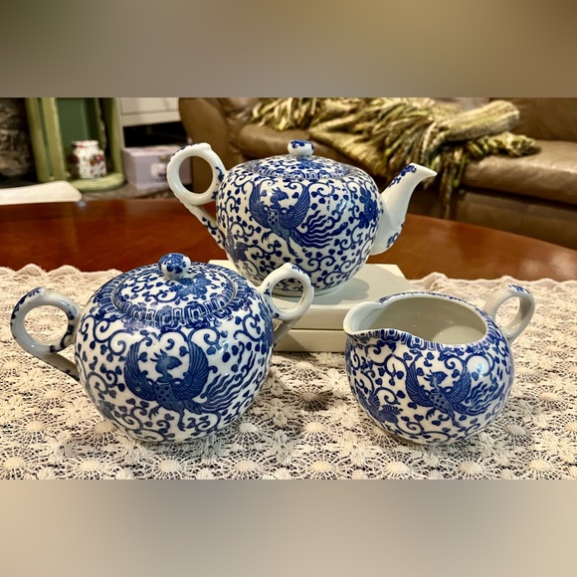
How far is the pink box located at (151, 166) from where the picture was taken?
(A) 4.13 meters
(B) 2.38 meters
B
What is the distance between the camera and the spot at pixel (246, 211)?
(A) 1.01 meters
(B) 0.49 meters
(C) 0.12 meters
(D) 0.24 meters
A
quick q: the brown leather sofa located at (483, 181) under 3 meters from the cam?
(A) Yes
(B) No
A
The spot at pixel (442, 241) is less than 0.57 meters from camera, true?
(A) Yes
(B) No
B
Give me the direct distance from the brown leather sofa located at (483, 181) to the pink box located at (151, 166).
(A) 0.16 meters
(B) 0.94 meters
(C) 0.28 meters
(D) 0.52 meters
B
